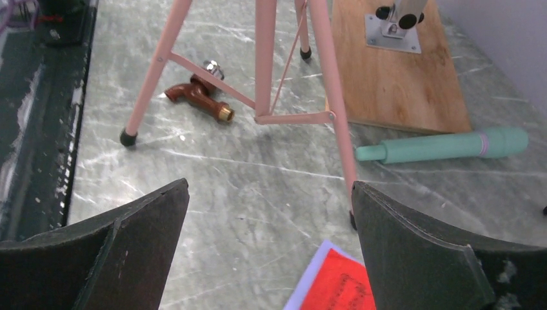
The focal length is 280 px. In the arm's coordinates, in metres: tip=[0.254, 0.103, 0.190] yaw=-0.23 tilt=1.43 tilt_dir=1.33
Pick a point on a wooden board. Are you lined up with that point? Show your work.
Wooden board: at (403, 95)
Where the gripper would land, going straight down: (262, 260)
Gap right in the picture ≈ 0.215 m
Gap up in the picture ≈ 0.251 m
Picture right, in the arm's axes = (cos(yaw), sin(yaw)) = (cos(-0.23), sin(-0.23)) = (0.974, -0.228)
Picture up, in the arm's axes = (-sin(yaw), cos(yaw)) = (0.228, 0.974)
Move = gap right · picture right + gap up · picture up = 0.215 · (0.974, -0.228) + 0.251 · (0.228, 0.974) = (0.267, 0.195) m
Goal = tip + move = (0.254, 0.103) + (0.267, 0.195) = (0.521, 0.298) m
Length of the move = √(0.267² + 0.195²) = 0.331 m
Lined up (within 0.02 m)? 0.331 ≥ 0.02, so no
